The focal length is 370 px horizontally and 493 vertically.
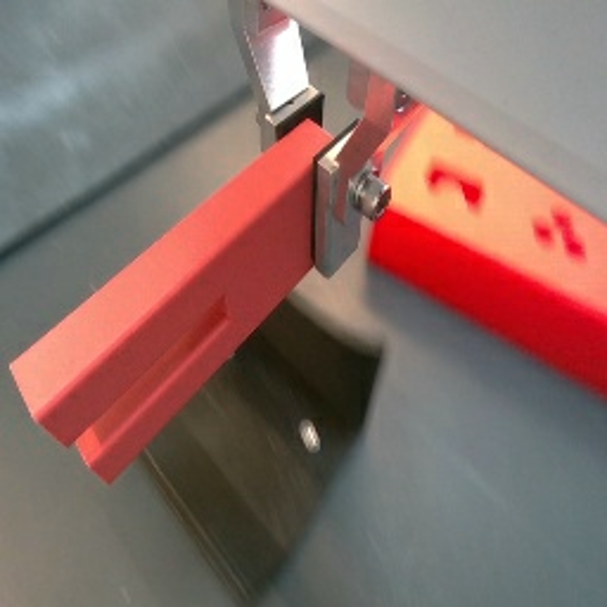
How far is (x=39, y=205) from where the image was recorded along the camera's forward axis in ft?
1.03

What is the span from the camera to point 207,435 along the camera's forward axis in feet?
0.75

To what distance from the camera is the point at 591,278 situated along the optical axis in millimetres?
237

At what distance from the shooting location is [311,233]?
0.14 m

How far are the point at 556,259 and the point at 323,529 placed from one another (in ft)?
0.66

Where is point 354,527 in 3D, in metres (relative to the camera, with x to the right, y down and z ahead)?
(0.033, 0.096, 0.210)

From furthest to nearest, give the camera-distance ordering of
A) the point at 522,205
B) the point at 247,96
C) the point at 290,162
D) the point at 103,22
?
the point at 247,96
the point at 103,22
the point at 522,205
the point at 290,162

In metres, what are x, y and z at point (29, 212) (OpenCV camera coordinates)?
(-0.226, -0.058, 0.310)

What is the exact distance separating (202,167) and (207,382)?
18.9cm

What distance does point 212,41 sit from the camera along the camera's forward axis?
40.8cm

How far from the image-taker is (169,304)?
108 mm

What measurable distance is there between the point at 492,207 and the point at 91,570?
30.8 cm

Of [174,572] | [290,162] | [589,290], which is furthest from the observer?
[589,290]

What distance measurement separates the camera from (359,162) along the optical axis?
4.70 inches

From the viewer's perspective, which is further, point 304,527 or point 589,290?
point 589,290

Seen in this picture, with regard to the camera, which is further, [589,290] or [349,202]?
[589,290]

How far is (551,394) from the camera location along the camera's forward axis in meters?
0.25

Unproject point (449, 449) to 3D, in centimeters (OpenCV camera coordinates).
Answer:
(9.7, 6.9, 23.3)

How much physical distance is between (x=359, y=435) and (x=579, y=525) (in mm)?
131

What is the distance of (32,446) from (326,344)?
19.0 centimetres

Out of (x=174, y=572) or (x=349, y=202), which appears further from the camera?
(x=174, y=572)

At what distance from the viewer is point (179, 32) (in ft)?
1.27

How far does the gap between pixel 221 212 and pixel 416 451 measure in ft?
0.57
